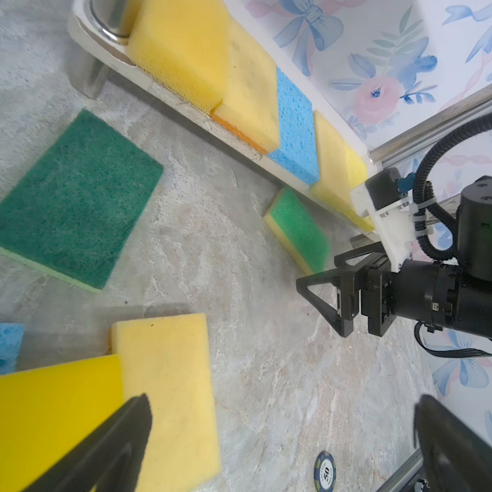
Prompt: To push the bright yellow sponge at (177, 46) toward the green sponge at (62, 222), which side of the bright yellow sponge at (177, 46) does my hand go on, left or right, from the camera's view?
Response: Right.

Prompt: Would it be correct to say the blue sponge at (294, 156) sits farther from the lens than the green sponge at (62, 222)?
Response: Yes.

Prompt: Would the green sponge at (62, 222) be right of centre in a horizontally flipped copy of this image?
Response: Yes.

Prompt: If someone accidentally deleted half the image and the pale yellow sponge at (161, 347) survived, which half went, left or right?
Response: Right.

Prompt: Dragging a cursor across the photo from the right edge to the left edge, which would it pass first, the blue sponge at (294, 156) or the bright yellow sponge at (177, 46)?
Response: The blue sponge.

Prompt: From the camera's viewpoint, should the pale yellow sponge at (161, 347) be moved right or left to close the sideways gap to the blue sponge at (294, 156)?
Response: Right.

